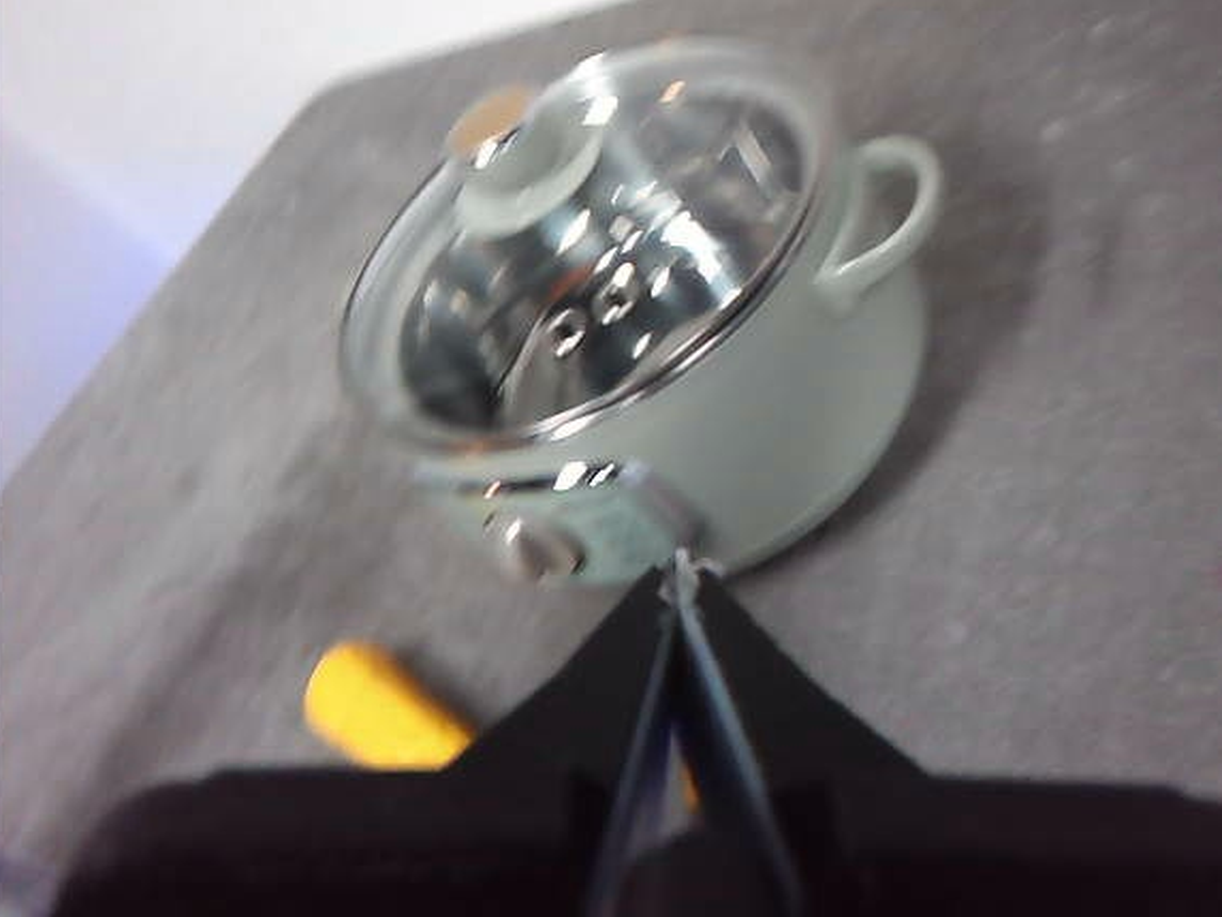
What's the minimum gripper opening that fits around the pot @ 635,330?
25 cm.

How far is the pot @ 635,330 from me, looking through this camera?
50 cm.

